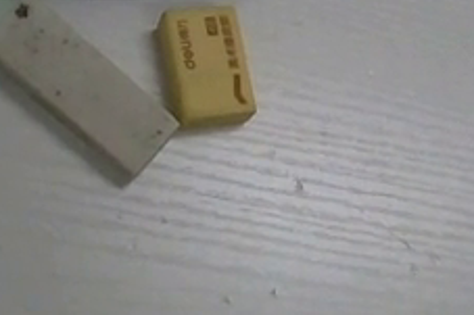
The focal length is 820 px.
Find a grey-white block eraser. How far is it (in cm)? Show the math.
Position in the image: (78, 99)
Edge pixels: (4, 19), (158, 151)
Span in the image = √((158 − 4)² + (151 − 19)²) = 203 px
True span ≈ 5.3 cm
Depth = focal length × true span ÷ span in the image = 820 × 5.3 ÷ 203 = 21.4 cm
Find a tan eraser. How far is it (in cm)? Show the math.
Position in the image: (207, 65)
Edge pixels: (192, 7), (216, 126)
Span in the image = √((216 − 192)² + (126 − 7)²) = 121 px
True span ≈ 3.4 cm
Depth = focal length × true span ÷ span in the image = 820 × 3.4 ÷ 121 = 23.0 cm
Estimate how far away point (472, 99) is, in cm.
27.4
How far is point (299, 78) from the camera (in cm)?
25.4
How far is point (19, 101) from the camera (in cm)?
22.6
